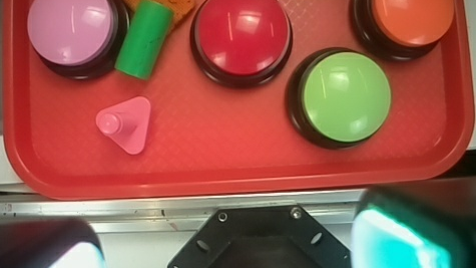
Question: Suppose the large pale pink button at [74, 25] stays put and the red button at [242, 33] gets nudged toward it. Seen from the camera, does the red button at [242, 33] slide left or right?
(1) right (2) left
Answer: 2

Question: If the red button at [242, 33] were slid straight toward the large pale pink button at [74, 25], would it move left or right across the image?
(1) left (2) right
Answer: 1

